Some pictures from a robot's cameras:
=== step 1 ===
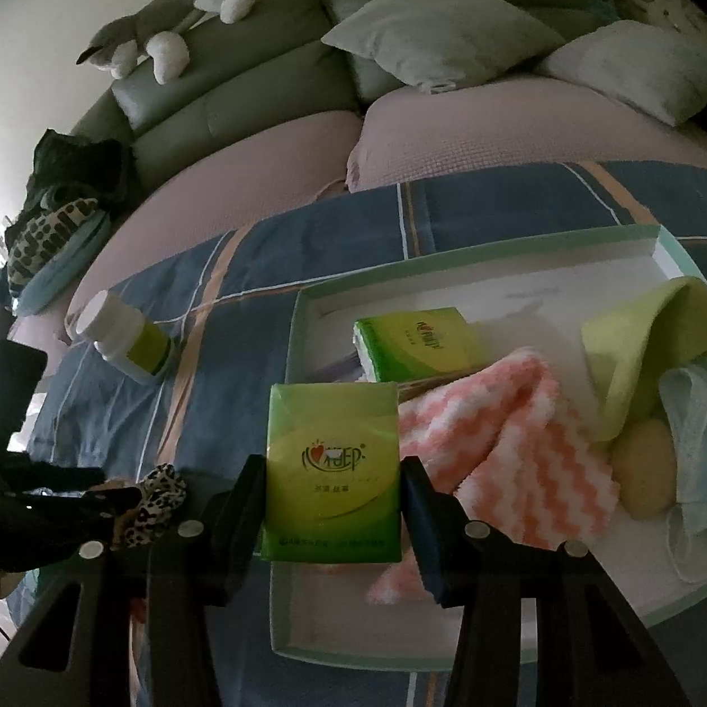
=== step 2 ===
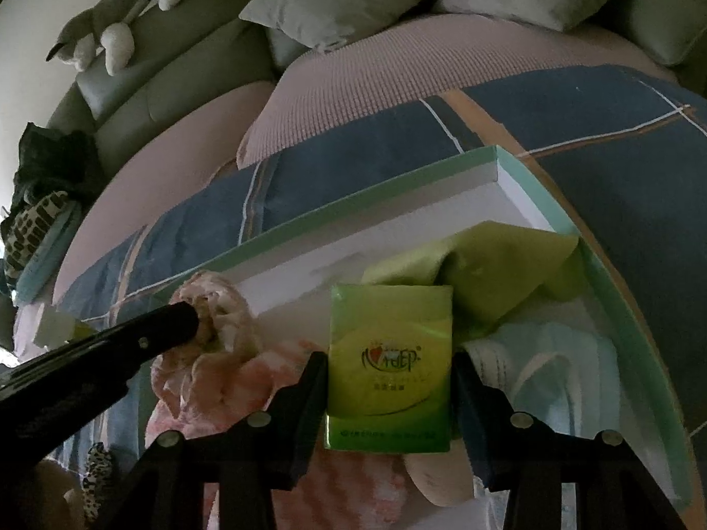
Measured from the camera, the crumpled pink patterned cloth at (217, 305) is 14 cm away.
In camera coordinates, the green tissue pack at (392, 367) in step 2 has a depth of 11 cm.
